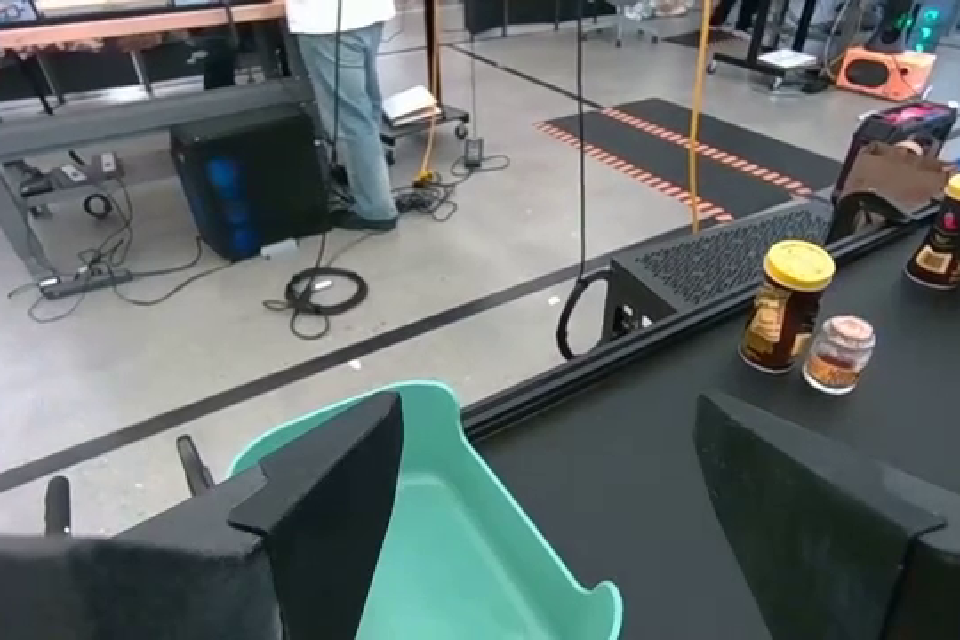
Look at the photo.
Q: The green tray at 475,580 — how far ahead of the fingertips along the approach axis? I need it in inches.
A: about 7.2 in
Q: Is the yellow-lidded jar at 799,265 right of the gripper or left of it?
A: right
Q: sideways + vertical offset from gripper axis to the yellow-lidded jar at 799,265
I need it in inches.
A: 8.9 in right / 2.1 in down
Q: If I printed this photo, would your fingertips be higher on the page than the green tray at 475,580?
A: yes
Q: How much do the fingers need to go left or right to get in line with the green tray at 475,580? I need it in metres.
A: 0.022 m left
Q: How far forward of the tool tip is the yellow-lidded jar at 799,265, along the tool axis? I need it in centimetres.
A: about 34.1 cm
